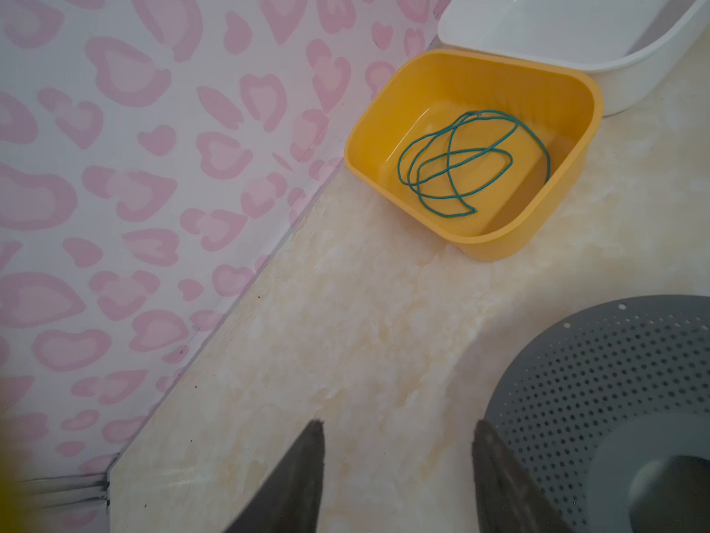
Would at least one of these be false in the camera view: 'the grey spool seen at <651, 378> is left of the gripper', 'the gripper is right of the grey spool seen at <651, 378>'?
(1) no (2) yes
Answer: 2
Someone who gets it right says the grey spool seen at <651, 378> is on which side of the gripper in the camera view, left or right?
(1) left (2) right
Answer: 2
